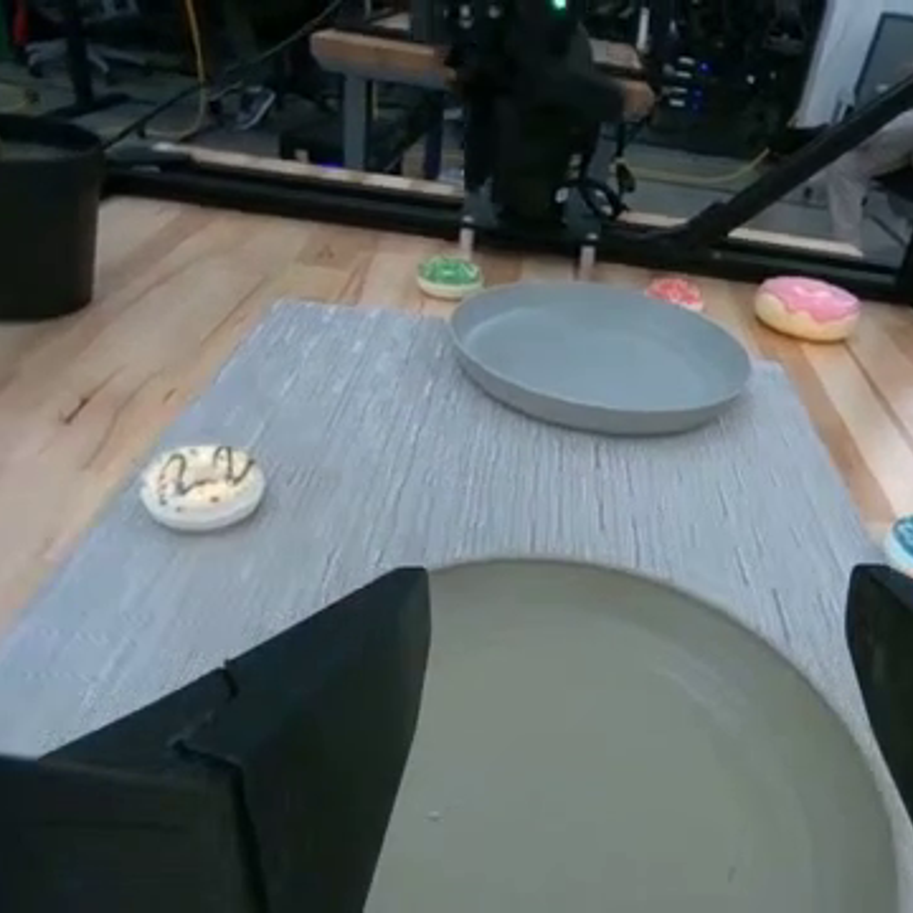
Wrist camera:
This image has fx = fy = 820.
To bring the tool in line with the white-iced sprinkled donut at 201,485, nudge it left.
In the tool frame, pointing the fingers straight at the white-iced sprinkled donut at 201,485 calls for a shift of 6.7 inches left and 2.9 inches down.
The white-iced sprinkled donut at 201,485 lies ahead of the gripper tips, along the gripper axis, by 9.0 inches.
